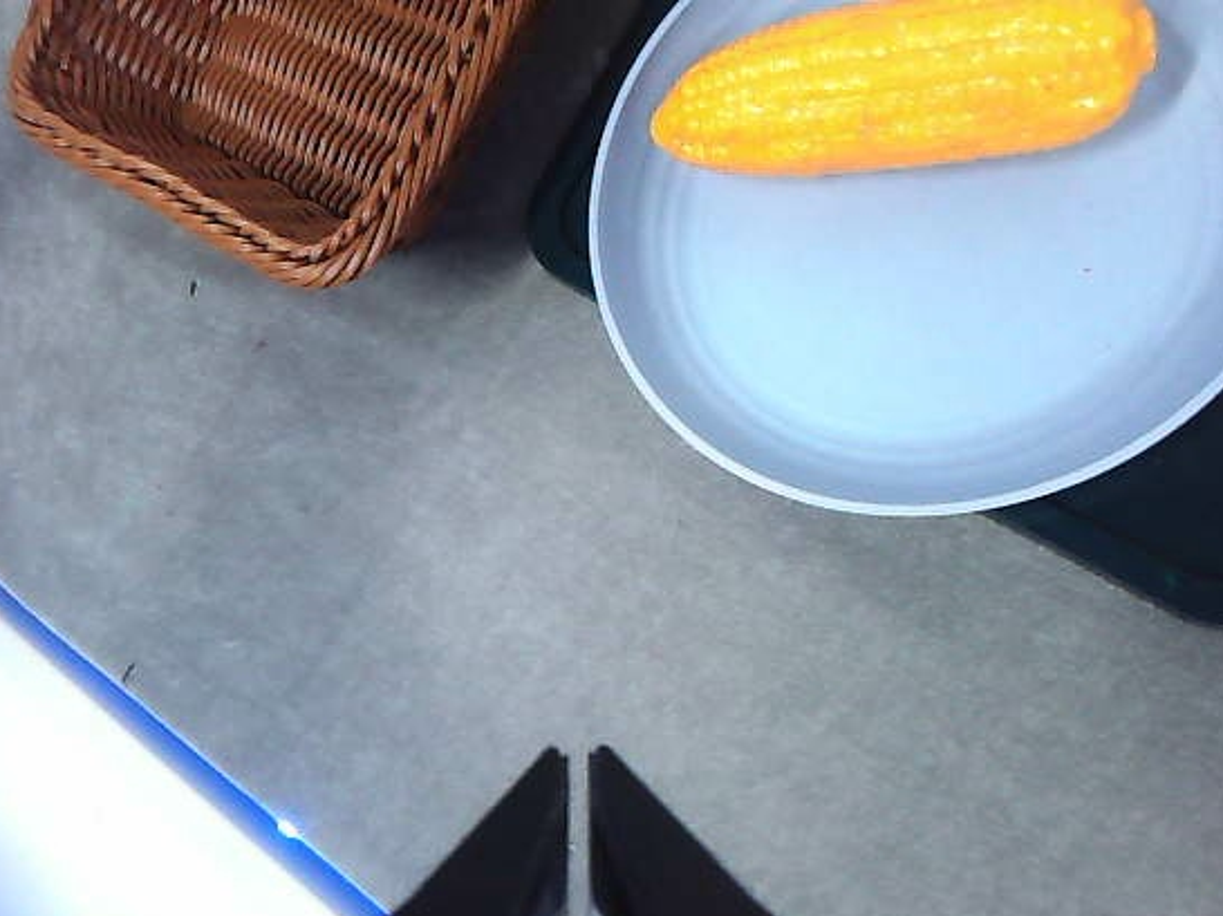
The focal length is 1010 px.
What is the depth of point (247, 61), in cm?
41.6
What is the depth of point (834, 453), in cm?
30.8
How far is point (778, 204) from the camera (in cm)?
33.0
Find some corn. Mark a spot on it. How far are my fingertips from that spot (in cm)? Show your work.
Where the fingertips would meet: at (581, 776), depth: about 12.3 cm
Corn: at (903, 86), depth: about 28.3 cm
Forward = object depth - fingertip depth = 28.3 - 12.3 = 16.0 cm
Right of the fingertips: about 9.1 cm
Down from the fingertips: about -15.5 cm
Distance = sqrt(forward^2 + right^2 + down^2) = sqrt(16.0^2 + 9.1^2 + (-15.5)^2) = 24.1 cm
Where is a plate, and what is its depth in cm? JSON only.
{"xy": [915, 337], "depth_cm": 30.9}
